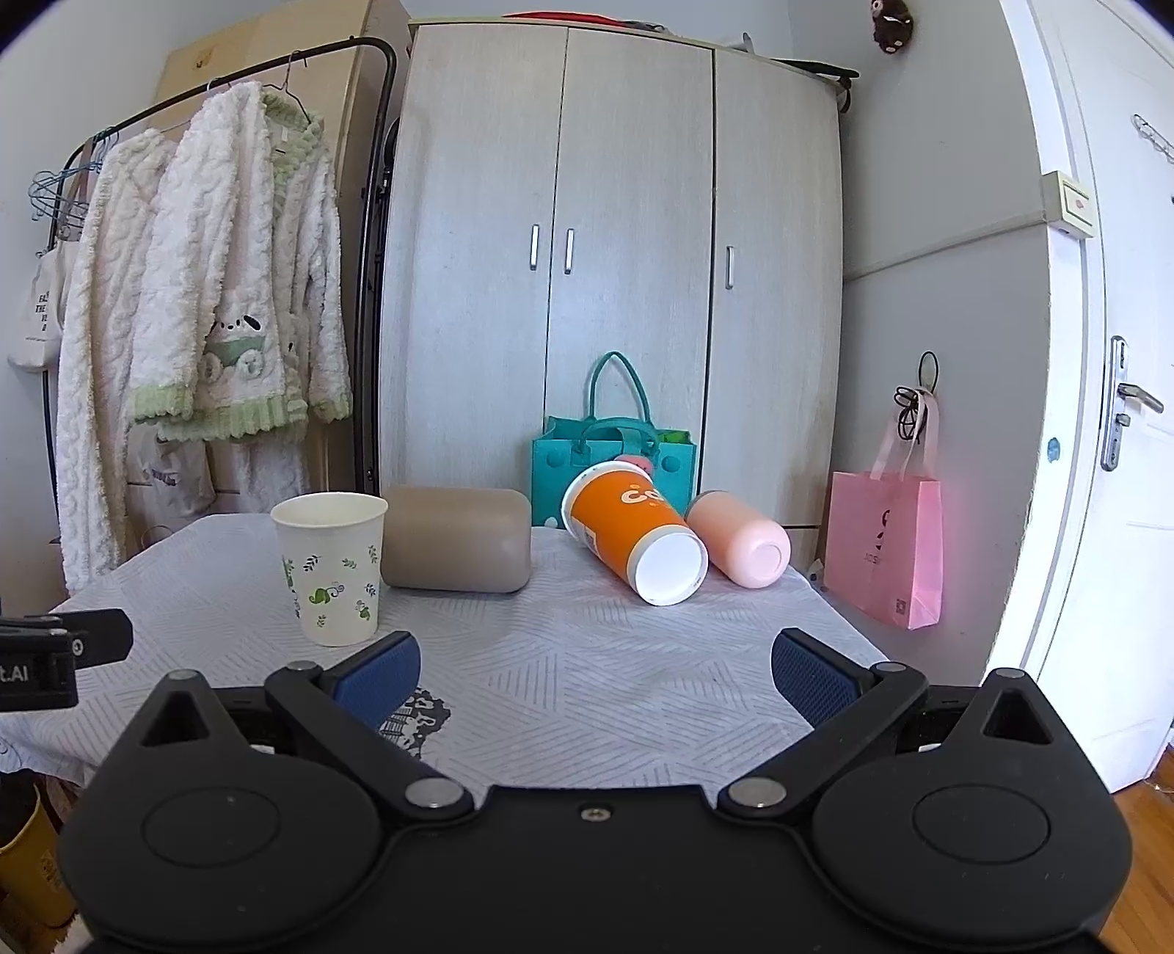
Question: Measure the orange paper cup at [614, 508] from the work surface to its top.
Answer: ~73 mm

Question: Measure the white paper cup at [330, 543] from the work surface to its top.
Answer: ~77 mm

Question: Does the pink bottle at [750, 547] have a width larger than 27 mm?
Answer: Yes

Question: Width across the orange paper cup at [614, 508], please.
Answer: ~65 mm

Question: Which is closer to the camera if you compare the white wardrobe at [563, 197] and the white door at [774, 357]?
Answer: The white wardrobe

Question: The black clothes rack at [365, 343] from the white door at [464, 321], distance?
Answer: ~224 mm

